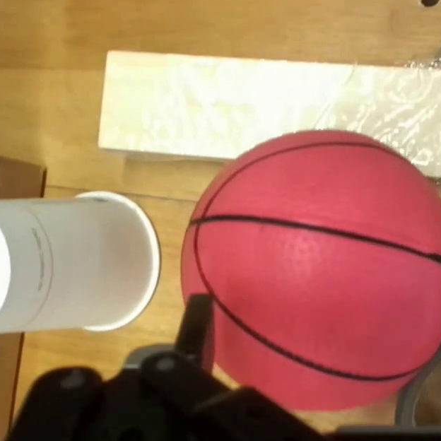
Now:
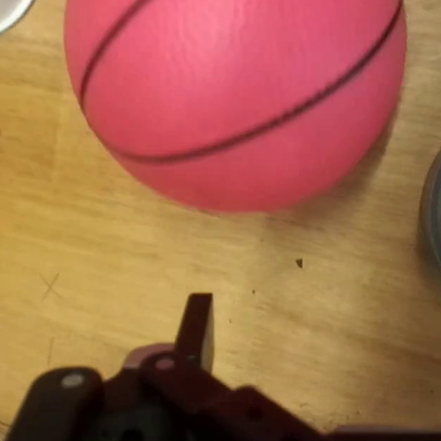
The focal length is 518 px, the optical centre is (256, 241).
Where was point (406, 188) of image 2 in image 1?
out of view
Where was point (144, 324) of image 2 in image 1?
out of view
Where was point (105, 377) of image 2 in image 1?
on the gripper
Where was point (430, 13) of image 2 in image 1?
out of view
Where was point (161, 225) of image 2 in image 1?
out of view
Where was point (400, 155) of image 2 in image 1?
out of view
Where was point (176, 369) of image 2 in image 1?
on the gripper
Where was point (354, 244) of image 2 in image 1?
out of view
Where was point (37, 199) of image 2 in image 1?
out of view
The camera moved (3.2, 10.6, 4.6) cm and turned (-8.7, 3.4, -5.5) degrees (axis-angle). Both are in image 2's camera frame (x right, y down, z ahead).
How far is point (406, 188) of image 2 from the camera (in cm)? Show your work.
In image 1: out of view, so can't triangulate
Depth by eye: about 23.6 cm
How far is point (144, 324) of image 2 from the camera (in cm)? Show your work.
In image 1: out of view, so can't triangulate
Depth by eye: about 27.8 cm
